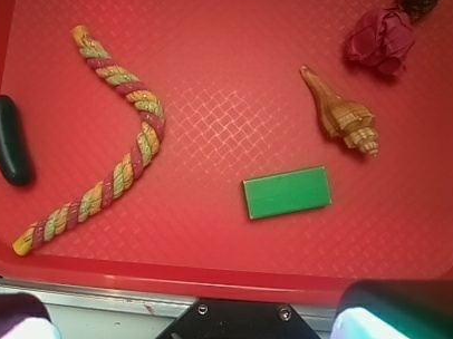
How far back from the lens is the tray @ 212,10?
29 cm
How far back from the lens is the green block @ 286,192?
27 cm
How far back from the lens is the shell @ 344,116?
26 cm
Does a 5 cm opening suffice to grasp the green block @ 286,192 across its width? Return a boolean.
true
